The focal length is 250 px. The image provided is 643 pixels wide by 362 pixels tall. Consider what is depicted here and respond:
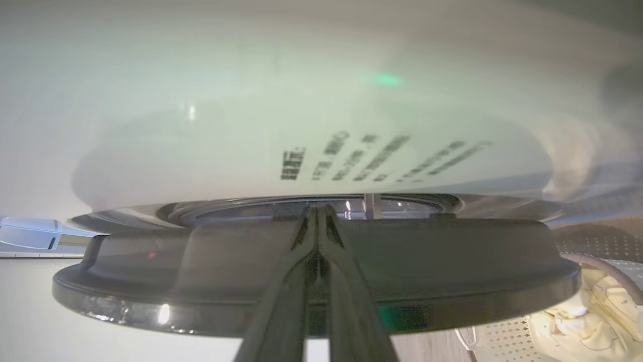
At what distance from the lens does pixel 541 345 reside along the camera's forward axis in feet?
1.177

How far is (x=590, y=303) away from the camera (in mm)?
297

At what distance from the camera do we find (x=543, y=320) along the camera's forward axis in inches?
13.78
